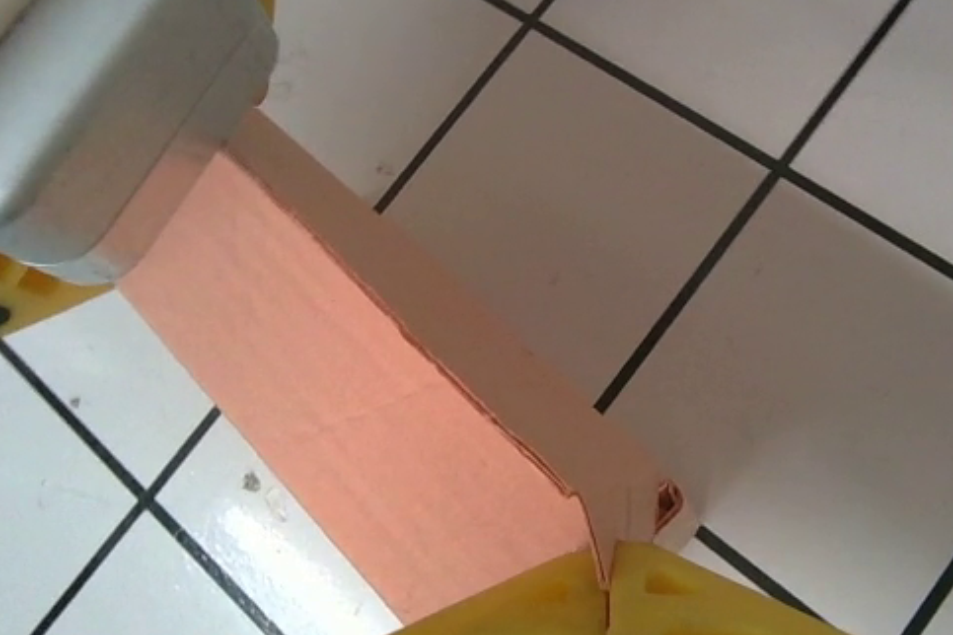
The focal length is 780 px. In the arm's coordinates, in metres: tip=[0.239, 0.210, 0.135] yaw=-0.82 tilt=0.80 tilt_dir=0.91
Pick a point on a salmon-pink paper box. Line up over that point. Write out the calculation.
Salmon-pink paper box: at (334, 397)
Going straight down, the gripper lands at: (680, 575)
Gap right in the image ≈ -0.043 m
Gap up in the image ≈ 0.028 m
Image right, in the arm's axes = (cos(yaw), sin(yaw)) = (cos(-0.82), sin(-0.82)) = (0.682, -0.731)
Image up, in the arm's axes = (-sin(yaw), cos(yaw)) = (0.731, 0.682)
Move = gap right * image right + gap up * image up = -0.043 * (0.682, -0.731) + 0.028 * (0.731, 0.682) = (-0.009, 0.051) m
Goal = tip + move = (0.239, 0.210) + (-0.009, 0.051) = (0.230, 0.261) m
Distance to move = sqrt((-0.009)^2 + 0.051^2) = 0.052 m
Lined up to begin with (within 0.02 m)? 0.052 >= 0.02, so no
